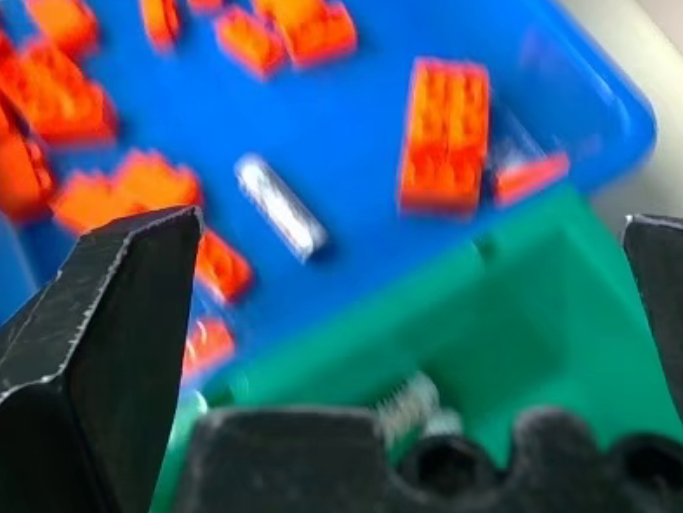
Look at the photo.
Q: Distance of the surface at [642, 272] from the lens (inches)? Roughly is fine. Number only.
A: 4
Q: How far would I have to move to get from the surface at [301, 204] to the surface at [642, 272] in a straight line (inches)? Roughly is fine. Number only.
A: 7
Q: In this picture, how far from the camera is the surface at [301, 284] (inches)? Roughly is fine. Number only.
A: 10
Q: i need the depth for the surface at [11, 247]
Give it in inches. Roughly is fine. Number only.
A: 10
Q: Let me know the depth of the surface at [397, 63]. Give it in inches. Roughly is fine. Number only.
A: 12
